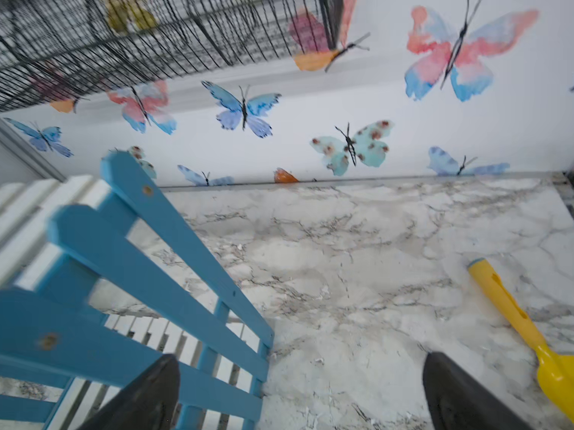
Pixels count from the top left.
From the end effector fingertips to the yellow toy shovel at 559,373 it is 13.1 inches.
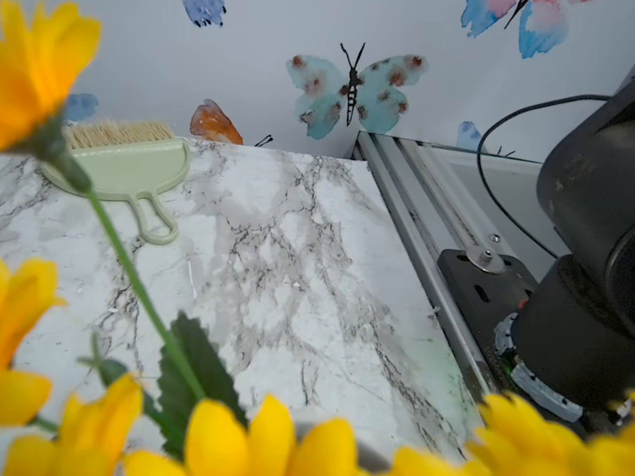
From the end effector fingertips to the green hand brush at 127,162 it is 11.3 inches.
